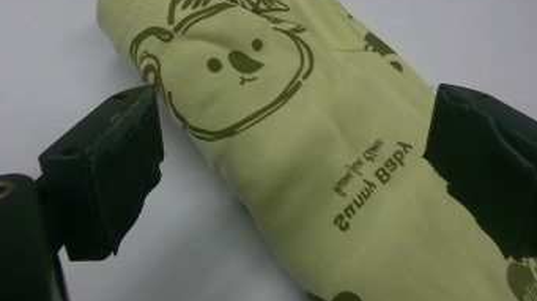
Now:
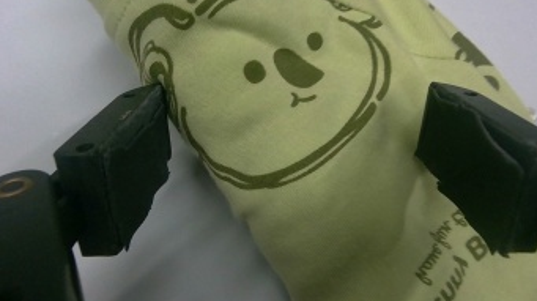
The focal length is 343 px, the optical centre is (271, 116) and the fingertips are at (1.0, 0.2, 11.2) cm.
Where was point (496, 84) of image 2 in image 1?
[400, 68]
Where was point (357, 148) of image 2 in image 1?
[288, 109]
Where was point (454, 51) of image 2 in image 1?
[363, 45]
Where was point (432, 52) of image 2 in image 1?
[347, 47]
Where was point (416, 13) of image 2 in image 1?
[334, 21]
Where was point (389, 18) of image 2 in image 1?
[314, 25]
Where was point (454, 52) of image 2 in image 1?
[363, 46]
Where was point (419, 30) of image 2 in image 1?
[337, 33]
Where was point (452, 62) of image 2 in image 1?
[363, 53]
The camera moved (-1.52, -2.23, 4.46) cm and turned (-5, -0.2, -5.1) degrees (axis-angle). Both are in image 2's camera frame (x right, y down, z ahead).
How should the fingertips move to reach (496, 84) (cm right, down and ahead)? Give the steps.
Same point in image 1: (400, 68)
Lens distortion: small
With the camera's turn undone = (400, 68) rotated by (5, 0.2, 5.1) degrees = (408, 49)
Disparity in x = 408 - 496 = -88 px
Pixels from centre = 408 - 271 = 137 px
Depth = (focal length * move right - pixels from centre * move ahead) / disparity = (343 * (-1.52) - 137 * 4.46) / (-88) = (-521.36 - 611.02) / (-88) = -1132.38 / (-88) = 12.9 cm
Right of the camera = (x - centre x) * depth / focal length = (496 - 271) * 12.9 / 343 = 8.5 cm
Down from the camera = (y - centre y) * depth / focal length = (84 - 116) * 12.9 / 343 = -1.2 cm
Offset = (right, down, depth) - fingertips = (8.5, -1.2, 12.9) - (1.0, 0.2, 11.2) = (7.5, -1.4, 1.7) cm
Would closing now pinch that exact spot? no
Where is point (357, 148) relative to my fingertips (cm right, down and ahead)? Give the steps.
Same point in image 1: (288, 109)
Lens distortion: small
With the camera's turn undone = (288, 109) rotated by (5, 0.2, 5.1) degrees = (291, 81)
Disparity in y = 81 - 148 = -67 px
Pixels from centre = 81 - 116 = -35 px
Depth = (focal length * move down - pixels from centre * move ahead) / disparity = (343 * (-2.23) - (-35) * 4.46) / (-67) = (-764.89 - (-156.1)) / (-67) = -608.79 / (-67) = 9.1 cm
Right of the camera = (x - centre x) * depth / focal length = (357 - 271) * 9.1 / 343 = 2.3 cm
Down from the camera = (y - centre y) * depth / focal length = (148 - 116) * 9.1 / 343 = 0.8 cm
Offset = (right, down, depth) - fingertips = (2.3, 0.8, 9.1) - (1.0, 0.2, 11.2) = (1.3, 0.6, -2.1) cm
Would closing now pinch that exact spot? yes
